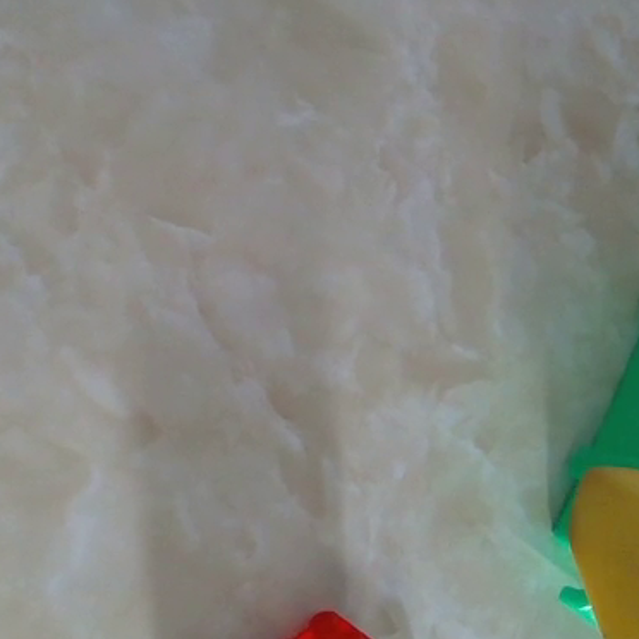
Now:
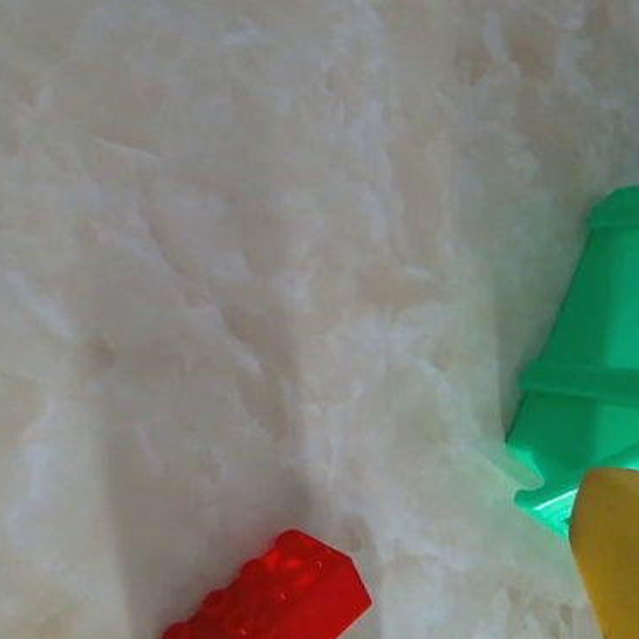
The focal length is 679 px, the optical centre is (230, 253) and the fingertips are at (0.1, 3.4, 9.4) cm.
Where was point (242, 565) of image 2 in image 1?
out of view
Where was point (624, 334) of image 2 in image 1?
out of view
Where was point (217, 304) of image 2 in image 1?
[261, 382]
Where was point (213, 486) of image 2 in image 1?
[250, 563]
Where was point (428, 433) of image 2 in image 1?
[470, 517]
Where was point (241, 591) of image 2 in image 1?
out of view
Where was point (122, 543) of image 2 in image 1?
[158, 617]
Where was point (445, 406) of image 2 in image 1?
[489, 488]
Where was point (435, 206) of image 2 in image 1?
[485, 285]
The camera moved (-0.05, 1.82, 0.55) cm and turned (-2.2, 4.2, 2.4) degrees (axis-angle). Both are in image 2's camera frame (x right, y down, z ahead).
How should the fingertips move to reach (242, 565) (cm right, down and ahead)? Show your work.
Match in image 1: out of view, so can't triangulate
Estimated depth: about 23.2 cm
Right of the camera = (x - centre x) * depth / focal length = (242 - 230) * 23.2 / 679 = 0.4 cm
Down from the camera = (y - centre y) * depth / focal length = (565 - 253) * 23.2 / 679 = 10.7 cm
Offset = (right, down, depth) - fingertips = (0.4, 10.7, 23.2) - (0.1, 3.4, 9.4) = (0.3, 7.3, 13.8) cm
Would closing now pinch that exact spot? no
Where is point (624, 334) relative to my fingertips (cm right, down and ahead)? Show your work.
Match in image 1: out of view, so can't triangulate
Estimated depth: about 28.1 cm
Right of the camera: about 16.5 cm
Down from the camera: about 3.4 cm
Offset = (right, down, depth) - fingertips = (16.5, 3.4, 28.1) - (0.1, 3.4, 9.4) = (16.4, 0.0, 18.7) cm
Would closing now pinch that exact spot? no
